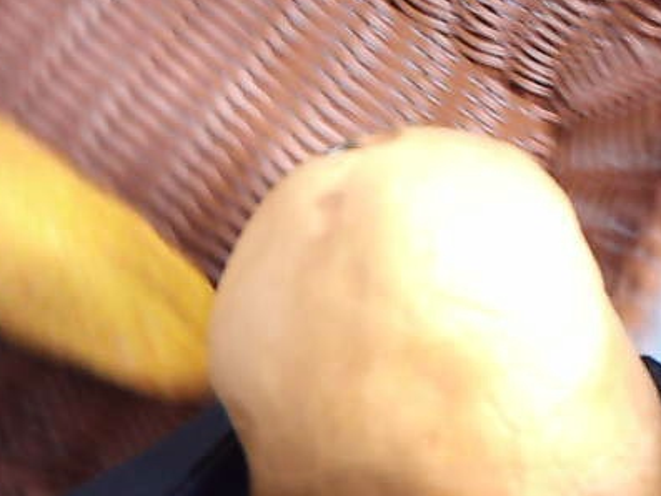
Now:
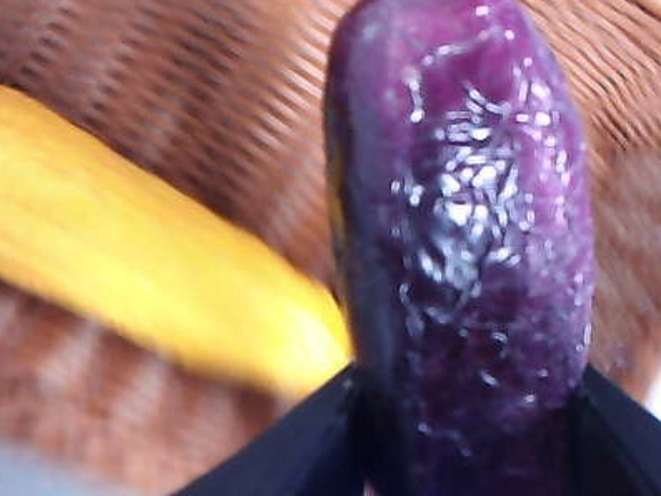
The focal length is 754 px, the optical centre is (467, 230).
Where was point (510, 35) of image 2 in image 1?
moved
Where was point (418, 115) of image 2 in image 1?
moved
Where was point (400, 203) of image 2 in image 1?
moved
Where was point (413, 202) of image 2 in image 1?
moved
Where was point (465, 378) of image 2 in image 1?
moved
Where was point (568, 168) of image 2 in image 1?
moved
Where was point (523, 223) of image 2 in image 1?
moved
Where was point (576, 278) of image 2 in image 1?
moved
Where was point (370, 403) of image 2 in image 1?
on the gripper
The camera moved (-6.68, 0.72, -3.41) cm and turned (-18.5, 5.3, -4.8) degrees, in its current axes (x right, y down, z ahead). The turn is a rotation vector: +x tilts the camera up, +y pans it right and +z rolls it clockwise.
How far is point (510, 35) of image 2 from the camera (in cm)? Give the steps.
Match in image 1: it moved, so can't triangulate
Estimated depth ≈ 9.5 cm
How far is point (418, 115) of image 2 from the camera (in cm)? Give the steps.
Match in image 1: it moved, so can't triangulate
Estimated depth ≈ 9.1 cm
